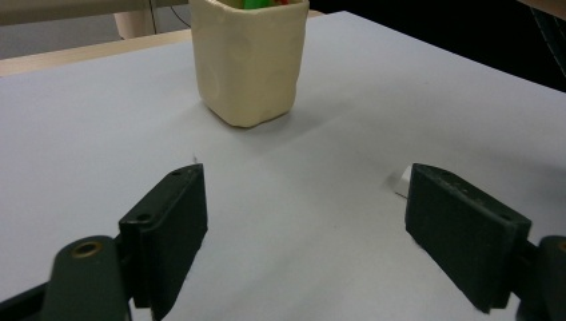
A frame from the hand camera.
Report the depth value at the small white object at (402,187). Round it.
around 24 cm
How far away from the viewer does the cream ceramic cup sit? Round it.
around 23 cm
